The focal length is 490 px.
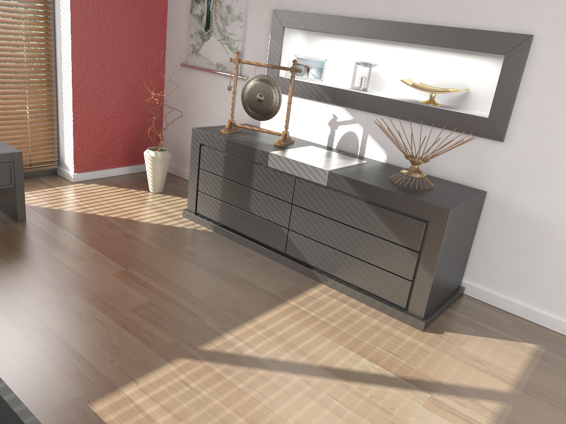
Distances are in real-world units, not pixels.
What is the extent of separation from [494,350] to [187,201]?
6.63 feet

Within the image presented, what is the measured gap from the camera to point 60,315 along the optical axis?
2.07m

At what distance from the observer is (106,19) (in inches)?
137

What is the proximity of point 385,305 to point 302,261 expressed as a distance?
1.82ft

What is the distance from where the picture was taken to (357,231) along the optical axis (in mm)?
2454

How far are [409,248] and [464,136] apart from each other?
736mm

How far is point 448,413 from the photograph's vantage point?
1807 mm

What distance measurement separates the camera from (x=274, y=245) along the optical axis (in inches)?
112

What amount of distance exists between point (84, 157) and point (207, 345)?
2264 millimetres

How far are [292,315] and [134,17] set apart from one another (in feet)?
8.60

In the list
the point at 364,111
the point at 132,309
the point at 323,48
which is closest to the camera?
the point at 132,309

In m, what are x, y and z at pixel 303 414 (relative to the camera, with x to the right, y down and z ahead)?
(0.07, 0.71, 1.71)

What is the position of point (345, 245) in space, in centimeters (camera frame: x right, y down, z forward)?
(32, 17, 252)

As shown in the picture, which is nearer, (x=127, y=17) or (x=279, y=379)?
(x=279, y=379)

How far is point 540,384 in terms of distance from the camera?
204 cm

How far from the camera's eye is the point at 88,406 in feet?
5.32

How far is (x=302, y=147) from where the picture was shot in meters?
2.93

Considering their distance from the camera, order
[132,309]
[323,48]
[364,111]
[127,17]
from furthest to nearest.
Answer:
[127,17] → [323,48] → [364,111] → [132,309]

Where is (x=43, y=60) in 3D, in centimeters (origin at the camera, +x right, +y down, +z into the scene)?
(-167, -106, 342)

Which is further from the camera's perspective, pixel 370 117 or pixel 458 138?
pixel 370 117

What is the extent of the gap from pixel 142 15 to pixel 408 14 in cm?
207

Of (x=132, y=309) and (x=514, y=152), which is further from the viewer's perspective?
(x=514, y=152)

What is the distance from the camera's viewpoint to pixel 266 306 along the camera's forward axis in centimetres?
235
